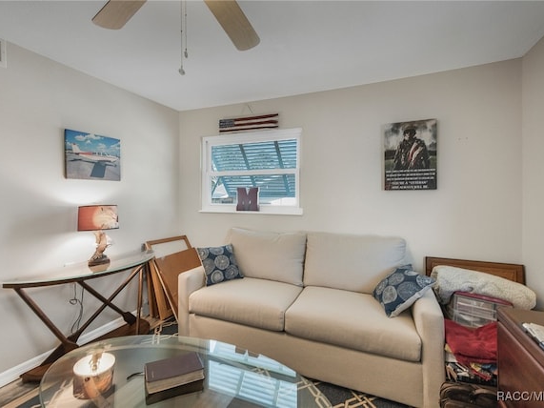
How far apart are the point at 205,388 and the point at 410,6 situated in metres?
2.40

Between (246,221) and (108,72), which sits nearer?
(108,72)

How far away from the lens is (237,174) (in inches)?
127

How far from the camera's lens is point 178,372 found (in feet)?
4.26

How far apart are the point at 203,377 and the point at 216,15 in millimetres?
1796

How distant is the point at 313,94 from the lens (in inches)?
109

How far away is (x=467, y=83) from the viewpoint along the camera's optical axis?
2.29 m

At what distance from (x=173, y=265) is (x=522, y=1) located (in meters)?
3.46

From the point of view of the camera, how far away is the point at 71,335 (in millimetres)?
2132

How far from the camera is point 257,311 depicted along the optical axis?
78.7 inches

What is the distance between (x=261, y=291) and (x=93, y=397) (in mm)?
1280

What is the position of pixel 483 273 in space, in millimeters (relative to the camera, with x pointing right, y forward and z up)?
(1665, 2112, -546)

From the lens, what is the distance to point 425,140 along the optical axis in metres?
2.38

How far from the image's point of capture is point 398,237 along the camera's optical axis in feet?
8.03

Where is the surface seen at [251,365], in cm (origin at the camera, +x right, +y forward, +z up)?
(-12, 149, -93)

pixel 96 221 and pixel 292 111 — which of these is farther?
pixel 292 111

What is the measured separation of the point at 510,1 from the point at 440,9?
36cm

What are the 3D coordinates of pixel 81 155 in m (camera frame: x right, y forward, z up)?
(-1.68, 2.23, 0.42)

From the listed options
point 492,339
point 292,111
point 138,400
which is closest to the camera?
point 138,400

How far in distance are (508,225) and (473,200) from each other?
30 centimetres

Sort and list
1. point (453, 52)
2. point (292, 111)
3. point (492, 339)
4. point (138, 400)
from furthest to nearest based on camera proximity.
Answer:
point (292, 111)
point (453, 52)
point (492, 339)
point (138, 400)

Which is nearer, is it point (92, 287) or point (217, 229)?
point (92, 287)

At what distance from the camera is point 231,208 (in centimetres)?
322
